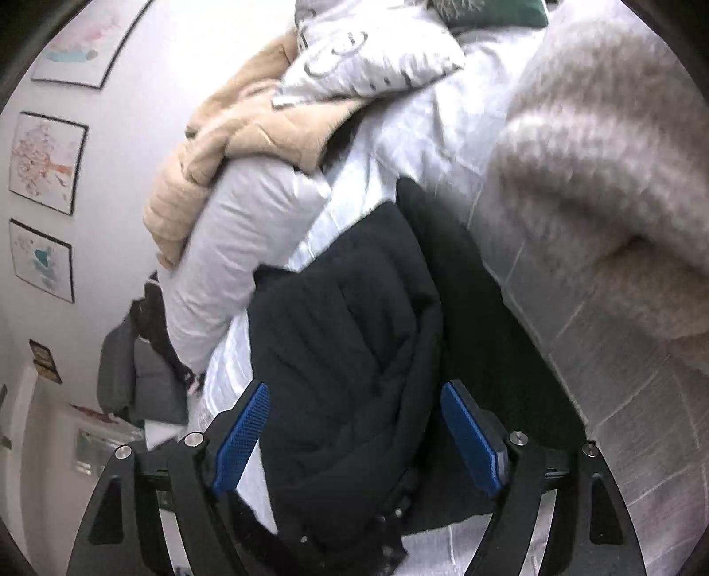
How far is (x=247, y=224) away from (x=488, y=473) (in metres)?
0.527

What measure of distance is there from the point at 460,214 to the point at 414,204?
0.052 m

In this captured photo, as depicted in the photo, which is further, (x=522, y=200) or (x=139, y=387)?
(x=139, y=387)

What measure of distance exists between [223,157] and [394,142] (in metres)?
0.345

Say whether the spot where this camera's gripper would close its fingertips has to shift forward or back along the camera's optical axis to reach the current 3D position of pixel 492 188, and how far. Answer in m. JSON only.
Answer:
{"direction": "forward", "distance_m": 0.070}

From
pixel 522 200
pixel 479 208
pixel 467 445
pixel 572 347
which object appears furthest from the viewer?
pixel 479 208

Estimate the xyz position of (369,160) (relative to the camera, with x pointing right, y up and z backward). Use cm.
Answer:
(2.5, 25.3, -41.9)

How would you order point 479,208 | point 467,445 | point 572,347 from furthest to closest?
point 479,208, point 572,347, point 467,445

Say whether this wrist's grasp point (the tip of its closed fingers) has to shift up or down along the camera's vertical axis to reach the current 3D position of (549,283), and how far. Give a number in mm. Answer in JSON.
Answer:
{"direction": "up", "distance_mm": 53}

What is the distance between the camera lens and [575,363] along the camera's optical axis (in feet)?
0.417

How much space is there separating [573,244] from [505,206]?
0.226 ft

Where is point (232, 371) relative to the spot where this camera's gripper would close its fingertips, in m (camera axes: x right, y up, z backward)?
(-0.314, -0.125, -0.507)

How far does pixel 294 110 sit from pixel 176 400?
1213 millimetres

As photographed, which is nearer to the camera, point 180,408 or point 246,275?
point 246,275

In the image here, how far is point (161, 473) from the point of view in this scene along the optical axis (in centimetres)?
5.2

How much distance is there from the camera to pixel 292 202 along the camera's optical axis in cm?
44.2

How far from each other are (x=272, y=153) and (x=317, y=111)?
0.107 m

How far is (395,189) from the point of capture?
35.1 centimetres

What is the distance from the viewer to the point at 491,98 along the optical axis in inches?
8.61

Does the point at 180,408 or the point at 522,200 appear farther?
the point at 180,408

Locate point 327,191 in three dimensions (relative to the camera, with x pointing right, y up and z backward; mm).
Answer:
(-49, 209, -457)

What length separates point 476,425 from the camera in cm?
7.8

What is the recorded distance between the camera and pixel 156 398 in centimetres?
96.6

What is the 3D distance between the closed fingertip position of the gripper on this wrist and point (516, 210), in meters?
0.174

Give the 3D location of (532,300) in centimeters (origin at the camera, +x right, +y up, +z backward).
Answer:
(12.4, 0.6, -16.2)

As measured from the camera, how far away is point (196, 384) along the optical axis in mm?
986

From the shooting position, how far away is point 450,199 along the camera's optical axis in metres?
0.247
